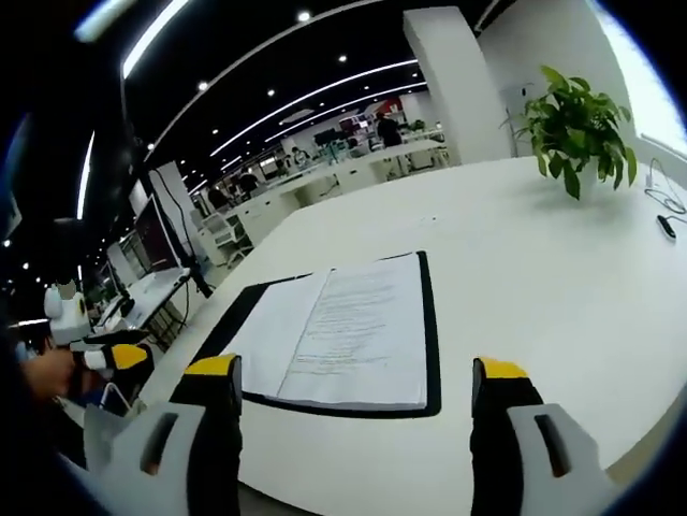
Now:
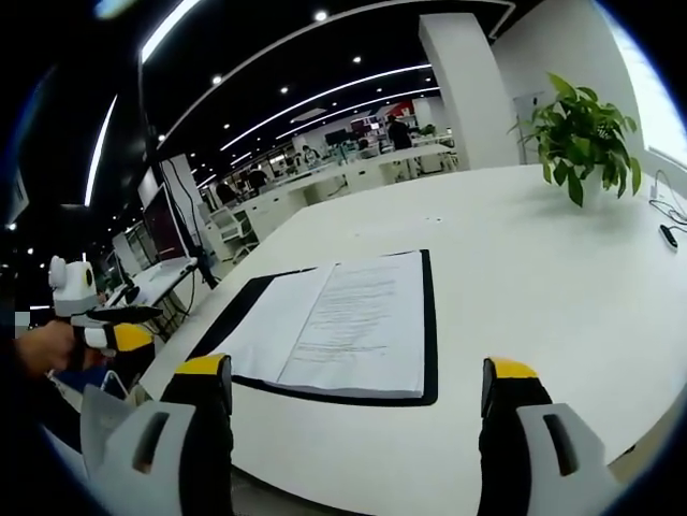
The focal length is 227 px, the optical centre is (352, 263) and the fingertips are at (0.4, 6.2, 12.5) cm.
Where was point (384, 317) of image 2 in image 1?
[384, 326]
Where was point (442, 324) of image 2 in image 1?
[443, 330]
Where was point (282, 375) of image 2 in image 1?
[282, 389]
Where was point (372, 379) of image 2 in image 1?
[374, 391]
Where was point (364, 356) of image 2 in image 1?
[365, 367]
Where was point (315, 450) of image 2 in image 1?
[319, 465]
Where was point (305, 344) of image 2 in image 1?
[303, 356]
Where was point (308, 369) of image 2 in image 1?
[308, 382]
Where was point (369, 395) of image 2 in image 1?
[372, 408]
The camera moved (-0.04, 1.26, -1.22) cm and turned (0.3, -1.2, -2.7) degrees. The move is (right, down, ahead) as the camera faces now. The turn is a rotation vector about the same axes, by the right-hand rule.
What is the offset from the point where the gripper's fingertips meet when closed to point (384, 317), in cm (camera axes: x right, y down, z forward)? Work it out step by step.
Same point in image 1: (384, 326)
Lens distortion: small
Without the rotation = (384, 326) rotated by (-0.3, 1.2, 2.7) degrees = (386, 329)
Parallax in y = 329 − 317 = 12 px
Pixels from centre = 329 − 263 = 66 px
Depth = (focal length × move down − pixels from centre × move ahead) / parallax = (227 × 1.26 − 66 × (-1.22)) / 12 = (286.02 − (-80.52)) / 12 = 366.54 / 12 = 30.5 cm
Right of the camera ≈ 4.5 cm
Down from the camera ≈ 7.4 cm
From the fingertips = (right, down, depth) − fingertips = (4.5, 7.4, 30.5) − (0.4, 6.2, 12.5) = (4.1, 1.2, 18.0) cm
Between the fingers? no
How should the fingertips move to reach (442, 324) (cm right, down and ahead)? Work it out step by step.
Same point in image 1: (443, 330)
Lens distortion: too large to triangulate
Depth ≈ 27.8 cm
Right of the camera ≈ 12.1 cm
Down from the camera ≈ 8.0 cm
From the fingertips = (right, down, depth) − fingertips = (12.1, 8.0, 27.8) − (0.4, 6.2, 12.5) = (11.7, 1.8, 15.3) cm
Between the fingers? no
